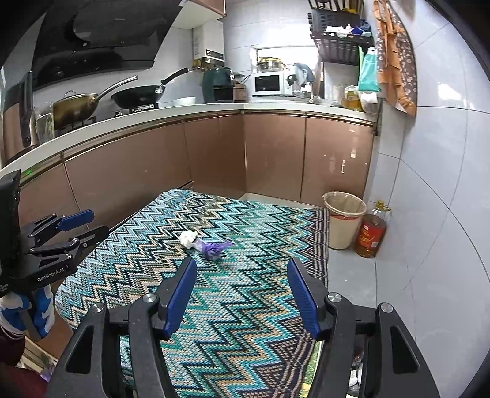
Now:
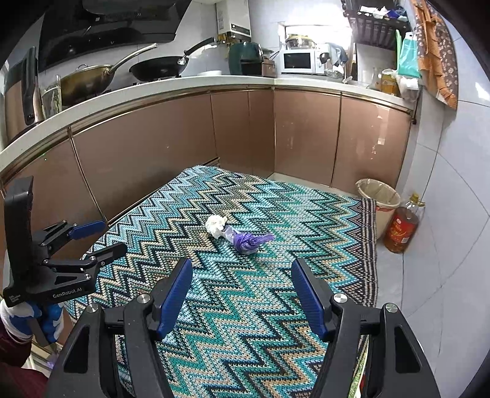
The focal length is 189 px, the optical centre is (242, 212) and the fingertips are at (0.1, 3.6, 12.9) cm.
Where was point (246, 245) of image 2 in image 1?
[212, 252]
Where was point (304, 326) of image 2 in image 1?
[260, 312]
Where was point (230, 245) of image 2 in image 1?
[200, 253]
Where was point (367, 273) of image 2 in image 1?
[317, 269]
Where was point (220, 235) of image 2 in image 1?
[192, 246]
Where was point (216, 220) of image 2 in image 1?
[188, 234]
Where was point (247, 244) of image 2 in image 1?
[213, 252]
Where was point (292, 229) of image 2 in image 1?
[252, 239]
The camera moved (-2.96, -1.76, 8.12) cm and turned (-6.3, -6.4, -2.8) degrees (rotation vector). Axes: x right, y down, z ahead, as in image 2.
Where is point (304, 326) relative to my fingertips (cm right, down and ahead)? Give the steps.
Match in image 1: (260, 312)
Lens distortion: too large to triangulate
Estimated depth: about 21.6 cm
Right of the camera: about 8.5 cm
Down from the camera: about 15.6 cm
Offset = (right, down, depth) - fingertips = (8.5, 15.6, 21.6) - (0.1, 3.6, 12.9) = (8.4, 12.0, 8.7) cm
Would the fingertips close on that exact spot? no
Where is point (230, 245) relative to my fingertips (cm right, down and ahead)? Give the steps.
Match in image 1: (200, 253)
Lens distortion: too large to triangulate
Estimated depth: about 35.2 cm
Right of the camera = (x - centre x) * depth / focal length = (230 - 242) * 35.2 / 189 = -2.2 cm
Down from the camera = (y - centre y) * depth / focal length = (245 - 212) * 35.2 / 189 = 6.1 cm
Offset = (right, down, depth) - fingertips = (-2.2, 6.1, 35.2) - (0.1, 3.6, 12.9) = (-2.3, 2.5, 22.3) cm
Would the fingertips close on that exact spot? no
